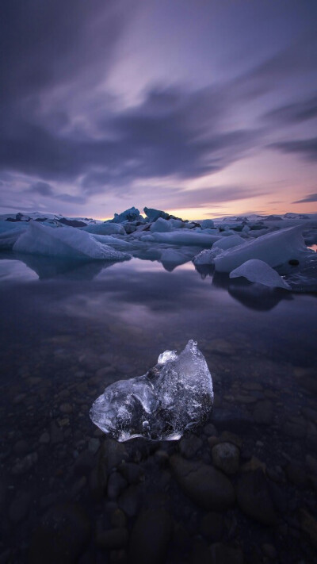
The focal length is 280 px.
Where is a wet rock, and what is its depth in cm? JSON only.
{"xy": [203, 484], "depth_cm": 53.4}
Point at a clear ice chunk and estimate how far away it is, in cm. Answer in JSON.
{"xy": [158, 399], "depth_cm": 69.3}
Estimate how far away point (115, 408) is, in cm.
66.1
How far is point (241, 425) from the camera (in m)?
0.658
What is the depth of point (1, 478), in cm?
53.7
